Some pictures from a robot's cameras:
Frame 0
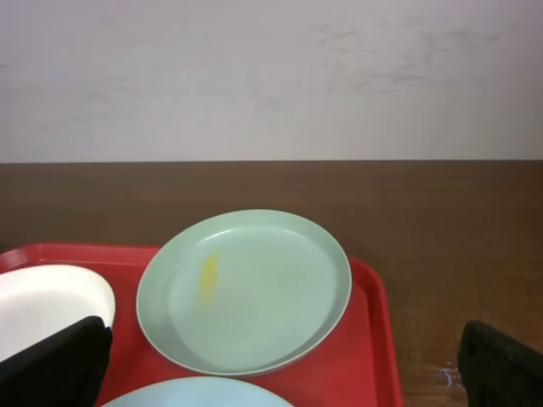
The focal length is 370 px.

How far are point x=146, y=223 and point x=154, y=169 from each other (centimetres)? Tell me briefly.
The distance separating point x=146, y=223 and point x=154, y=169 is roughly 18.5 cm.
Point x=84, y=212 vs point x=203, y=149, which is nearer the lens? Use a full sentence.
Between point x=84, y=212 and point x=203, y=149, the lens is nearest to point x=84, y=212.
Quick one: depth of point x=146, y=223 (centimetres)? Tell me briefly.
From the lens, point x=146, y=223 is about 48.0 cm away.
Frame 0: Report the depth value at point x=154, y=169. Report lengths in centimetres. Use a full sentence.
Relative to the camera, point x=154, y=169 sits at a depth of 63.8 cm.
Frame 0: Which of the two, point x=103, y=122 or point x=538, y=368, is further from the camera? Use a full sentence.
Of point x=103, y=122 and point x=538, y=368, the more remote from the camera is point x=103, y=122.
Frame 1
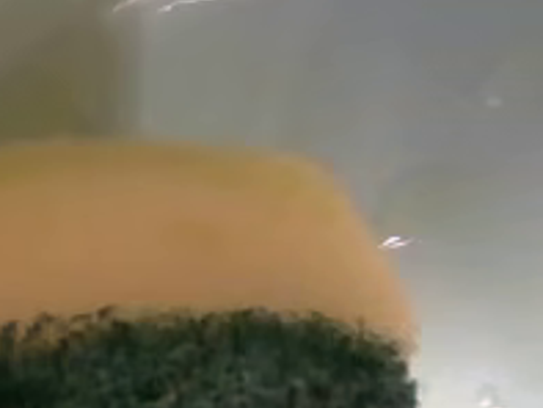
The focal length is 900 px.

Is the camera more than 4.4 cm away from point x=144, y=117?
yes
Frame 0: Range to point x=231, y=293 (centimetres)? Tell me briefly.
The picture puts point x=231, y=293 at a depth of 34.1 cm.
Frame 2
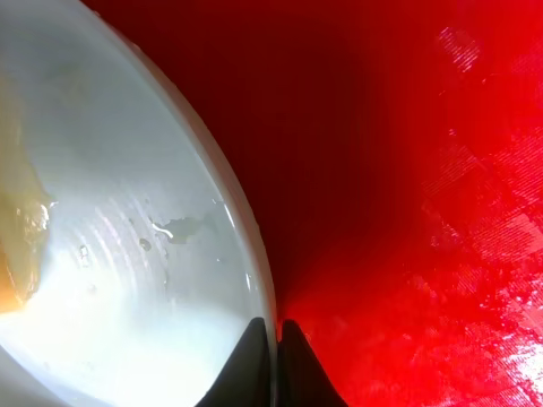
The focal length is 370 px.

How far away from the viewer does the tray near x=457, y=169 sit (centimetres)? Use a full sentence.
In this image, the depth of the tray near x=457, y=169 is roughly 7.6 cm.
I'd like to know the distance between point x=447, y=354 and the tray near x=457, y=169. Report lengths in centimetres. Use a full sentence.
distance from point x=447, y=354 to the tray near x=457, y=169 is roughly 4.8 cm
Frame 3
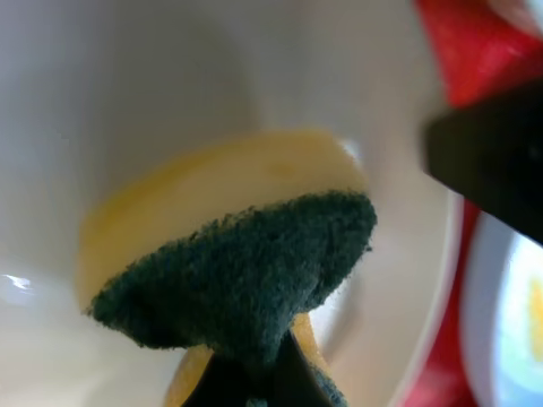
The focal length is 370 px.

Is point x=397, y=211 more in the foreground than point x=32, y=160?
no
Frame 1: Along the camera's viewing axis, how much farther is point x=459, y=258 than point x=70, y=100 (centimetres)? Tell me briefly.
The extra depth of point x=459, y=258 over point x=70, y=100 is 2.1 cm.
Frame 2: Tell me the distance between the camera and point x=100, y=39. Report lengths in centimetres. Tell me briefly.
The distance between the lens and point x=100, y=39 is 9.1 cm.
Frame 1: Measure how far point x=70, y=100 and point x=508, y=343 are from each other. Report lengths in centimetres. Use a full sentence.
A string stretched from point x=70, y=100 to point x=508, y=343 would measure 6.2 cm.
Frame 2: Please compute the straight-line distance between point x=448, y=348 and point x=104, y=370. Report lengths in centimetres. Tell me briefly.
The estimated distance from point x=104, y=370 to point x=448, y=348 is 11.9 cm.
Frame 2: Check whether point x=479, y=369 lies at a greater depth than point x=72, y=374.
no
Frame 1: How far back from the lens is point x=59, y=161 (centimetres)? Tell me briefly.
Point x=59, y=161 appears at a camera distance of 8.7 cm.
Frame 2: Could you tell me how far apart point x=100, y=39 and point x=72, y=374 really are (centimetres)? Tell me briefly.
Straight-line distance, point x=100, y=39 to point x=72, y=374: 12.8 cm.
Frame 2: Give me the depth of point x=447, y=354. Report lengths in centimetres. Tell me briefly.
The camera is separated from point x=447, y=354 by 9.1 cm.
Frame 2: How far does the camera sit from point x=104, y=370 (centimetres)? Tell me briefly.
The distance from the camera to point x=104, y=370 is 13.7 cm.
